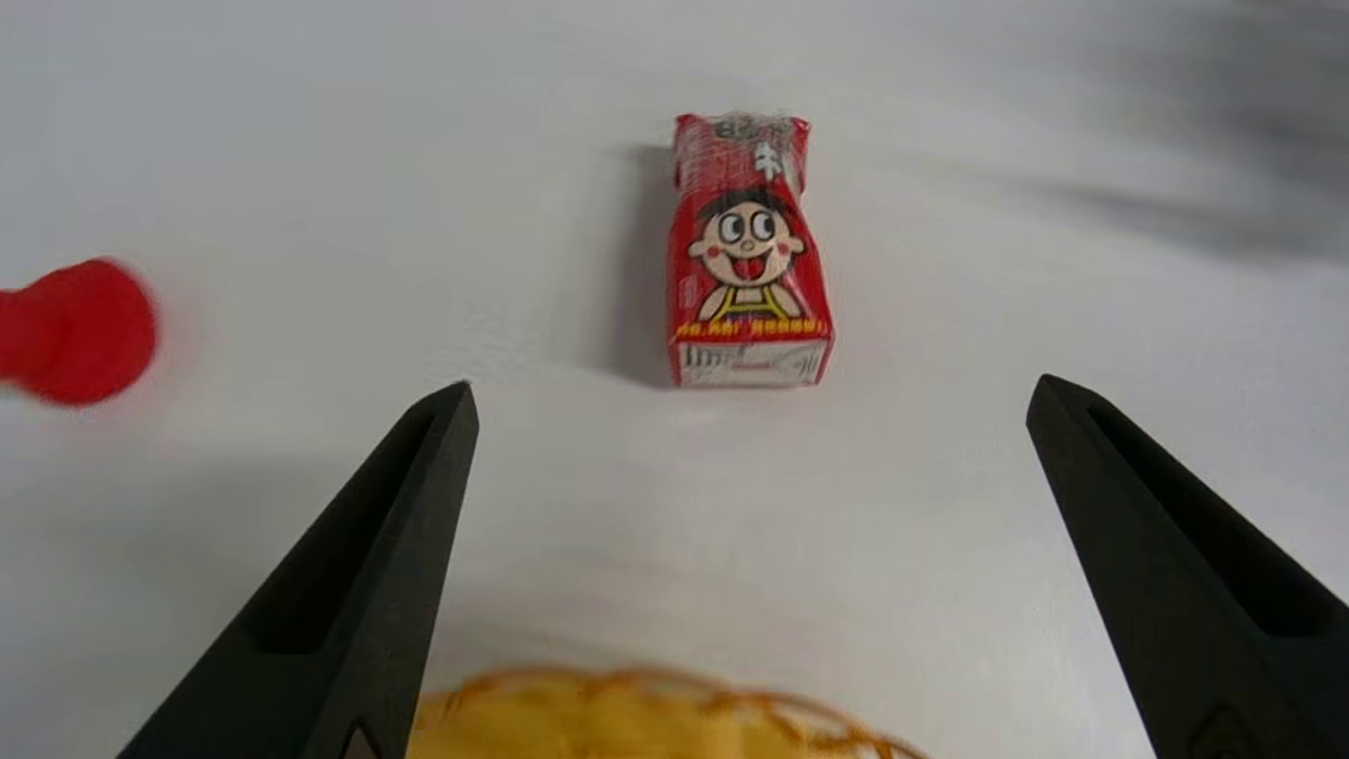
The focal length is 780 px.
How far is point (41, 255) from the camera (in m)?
0.280
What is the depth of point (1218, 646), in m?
0.081
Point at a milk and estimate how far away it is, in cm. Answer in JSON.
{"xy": [749, 252], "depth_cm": 22.9}
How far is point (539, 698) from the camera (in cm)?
22.6
